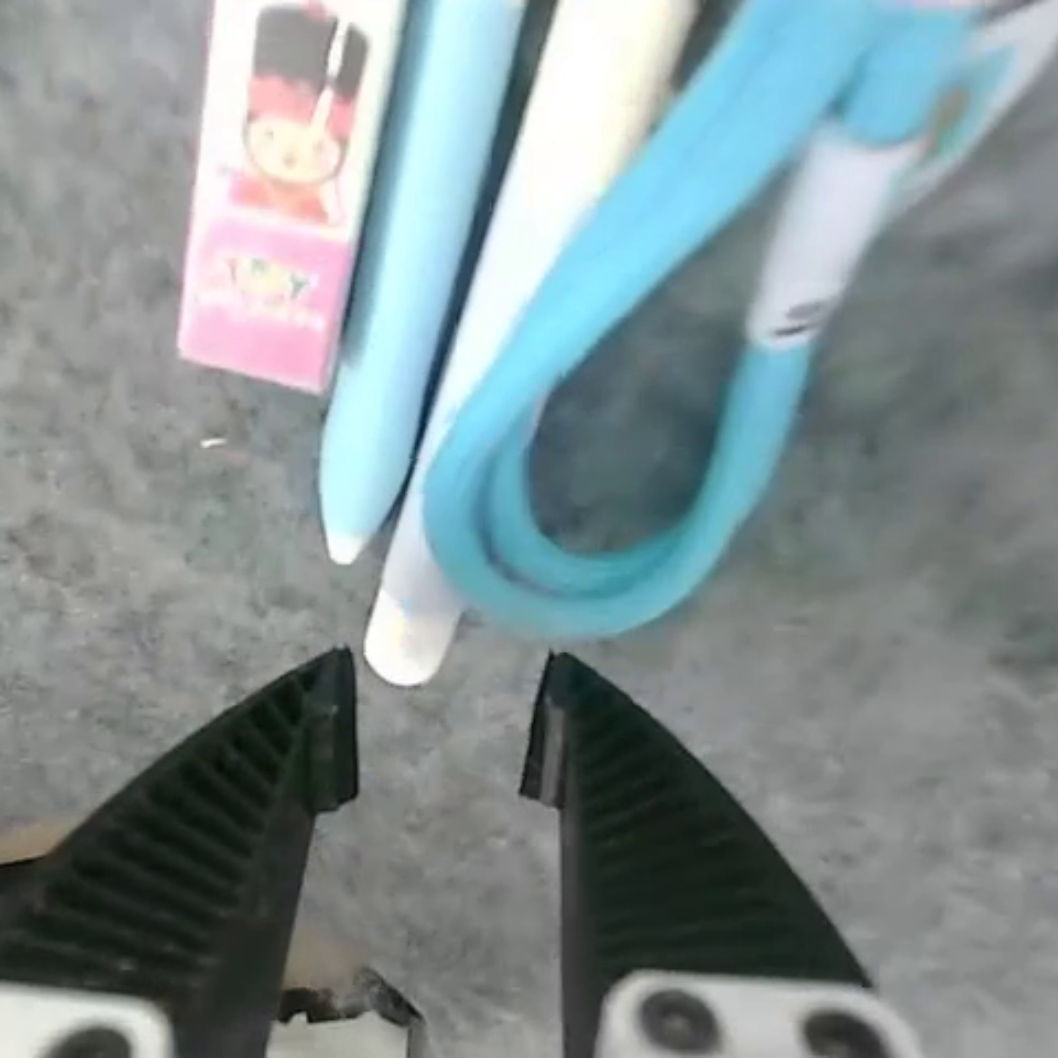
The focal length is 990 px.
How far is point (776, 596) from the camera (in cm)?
13.8
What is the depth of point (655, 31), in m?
0.098
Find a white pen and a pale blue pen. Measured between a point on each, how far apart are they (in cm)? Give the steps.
White pen: pixel (505, 265), depth ≈ 11.1 cm
Pale blue pen: pixel (417, 267), depth ≈ 11.2 cm
Gap across the image ≈ 1.0 cm
Depth gap = 11.2 − 11.1 = 0.1 cm
Straight-line distance = √(gap across the image² + depth gap²) = √(1.0² + 0.1²) = 1.0 cm
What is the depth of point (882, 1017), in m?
0.075
